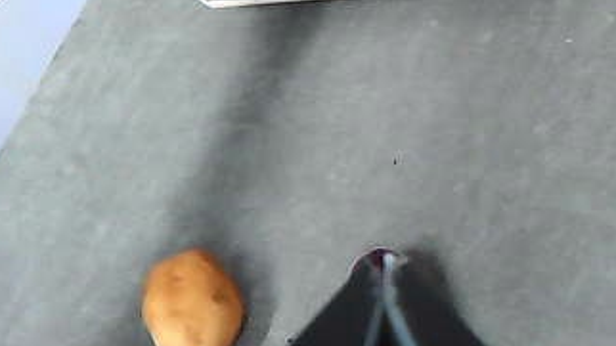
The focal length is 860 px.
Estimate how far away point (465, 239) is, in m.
0.523
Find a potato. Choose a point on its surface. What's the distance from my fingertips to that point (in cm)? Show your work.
Where the fingertips would meet: pixel (391, 281), depth ≈ 13.4 cm
Potato: pixel (192, 299), depth ≈ 57.3 cm
Ahead = object depth − fingertip depth = 57.3 − 13.4 = 43.9 cm
Right of the fingertips ≈ -13.2 cm
Down from the fingertips ≈ 9.6 cm
Total distance = √(ahead² + right² + down²) = √(43.9² + (-13.2)² + 9.6²) = 46.8 cm
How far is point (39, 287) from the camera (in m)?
0.770
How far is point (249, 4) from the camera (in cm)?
79.1
